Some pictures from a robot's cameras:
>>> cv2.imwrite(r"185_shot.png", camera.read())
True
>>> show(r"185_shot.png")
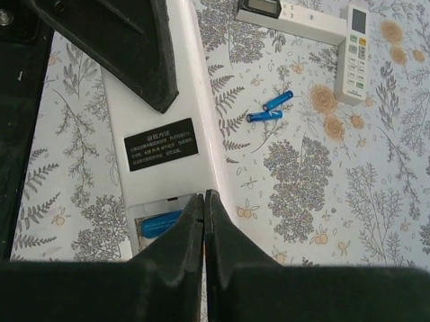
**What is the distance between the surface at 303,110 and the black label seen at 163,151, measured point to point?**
13 inches.

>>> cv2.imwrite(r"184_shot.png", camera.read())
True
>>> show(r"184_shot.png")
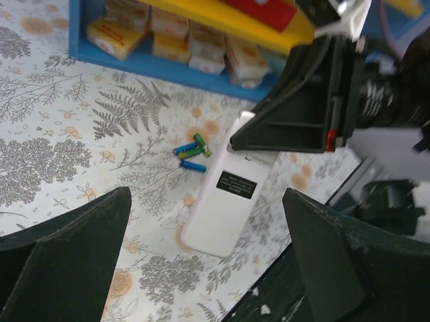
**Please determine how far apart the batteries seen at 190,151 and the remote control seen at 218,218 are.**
8 inches.

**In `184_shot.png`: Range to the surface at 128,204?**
6 inches.

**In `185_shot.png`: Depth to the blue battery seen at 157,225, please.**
6 inches.

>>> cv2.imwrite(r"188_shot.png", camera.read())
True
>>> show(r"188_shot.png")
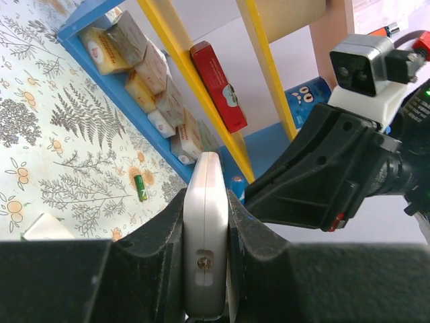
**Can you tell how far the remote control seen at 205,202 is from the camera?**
4 inches.

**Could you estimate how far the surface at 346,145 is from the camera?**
8 inches.

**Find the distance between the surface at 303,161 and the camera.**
8 inches.

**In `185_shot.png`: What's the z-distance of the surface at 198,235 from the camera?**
4 inches.

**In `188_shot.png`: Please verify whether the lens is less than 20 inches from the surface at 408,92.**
Yes.

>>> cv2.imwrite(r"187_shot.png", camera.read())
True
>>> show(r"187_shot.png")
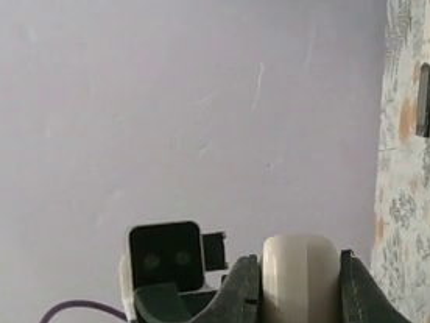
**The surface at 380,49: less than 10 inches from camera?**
No.

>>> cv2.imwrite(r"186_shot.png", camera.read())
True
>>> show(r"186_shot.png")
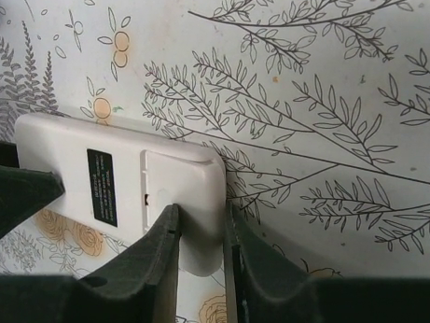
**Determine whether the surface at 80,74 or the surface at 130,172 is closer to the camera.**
The surface at 130,172.

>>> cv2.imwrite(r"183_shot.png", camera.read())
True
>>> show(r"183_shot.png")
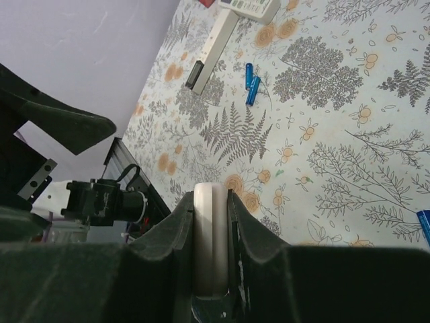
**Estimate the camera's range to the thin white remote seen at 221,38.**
18 inches.

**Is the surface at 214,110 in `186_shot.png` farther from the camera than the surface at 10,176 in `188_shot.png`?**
No.

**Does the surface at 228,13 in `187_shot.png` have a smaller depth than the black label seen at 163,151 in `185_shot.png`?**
No.

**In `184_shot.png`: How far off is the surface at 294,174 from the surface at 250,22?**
11 inches.

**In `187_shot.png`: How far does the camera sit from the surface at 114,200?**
30 inches.

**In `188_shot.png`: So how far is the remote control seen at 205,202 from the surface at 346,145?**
6 inches.

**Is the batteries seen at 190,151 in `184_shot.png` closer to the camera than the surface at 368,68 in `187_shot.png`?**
Yes.

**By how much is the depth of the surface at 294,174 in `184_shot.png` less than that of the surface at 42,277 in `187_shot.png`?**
10 inches.

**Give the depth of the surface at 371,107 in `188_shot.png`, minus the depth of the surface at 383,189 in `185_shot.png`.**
-9 inches.

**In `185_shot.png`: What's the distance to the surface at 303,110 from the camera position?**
18 inches.

